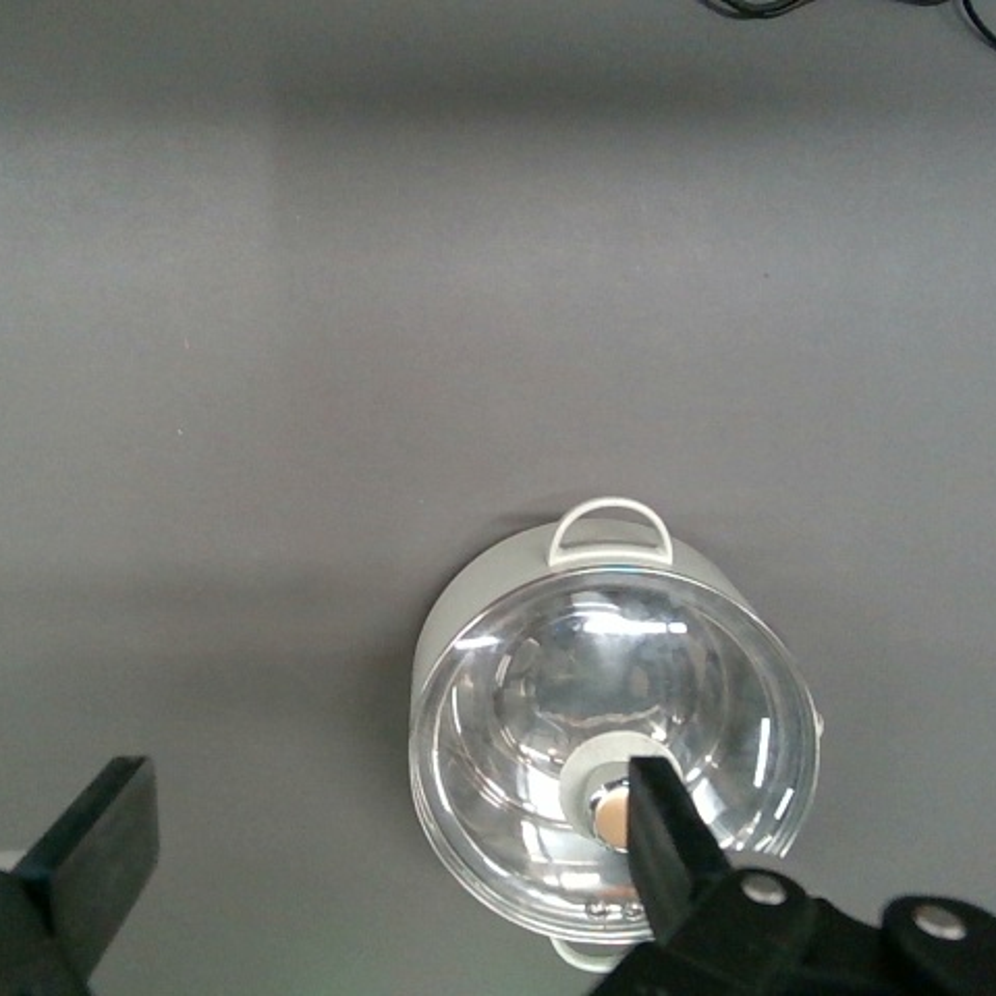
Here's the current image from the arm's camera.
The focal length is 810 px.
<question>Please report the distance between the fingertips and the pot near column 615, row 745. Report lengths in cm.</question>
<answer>30.2 cm</answer>
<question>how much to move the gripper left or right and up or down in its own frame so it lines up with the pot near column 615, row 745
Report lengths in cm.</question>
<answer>11.4 cm right; 10.4 cm down</answer>
